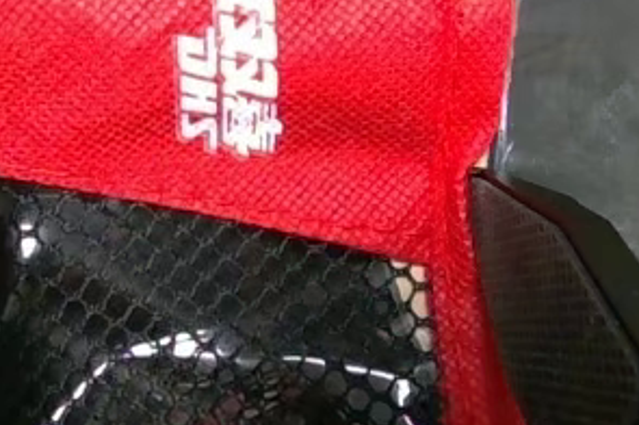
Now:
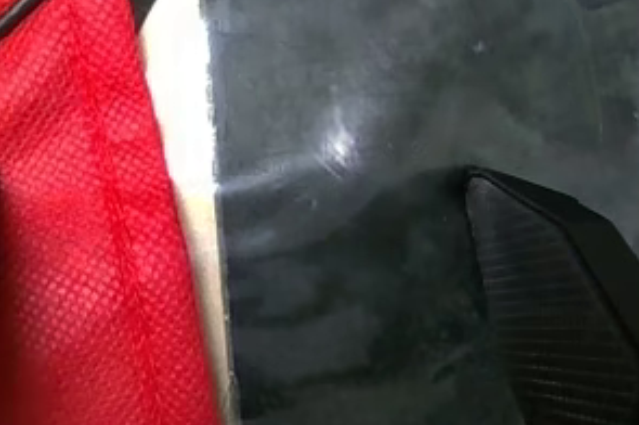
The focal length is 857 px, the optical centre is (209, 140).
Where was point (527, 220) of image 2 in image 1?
on the gripper
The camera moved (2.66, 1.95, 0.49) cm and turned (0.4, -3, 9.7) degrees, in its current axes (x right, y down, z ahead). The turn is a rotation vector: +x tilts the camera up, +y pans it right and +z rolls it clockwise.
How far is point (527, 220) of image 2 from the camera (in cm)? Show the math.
In image 1: it moves with the camera, so can't triangulate
Depth ≈ 11.6 cm
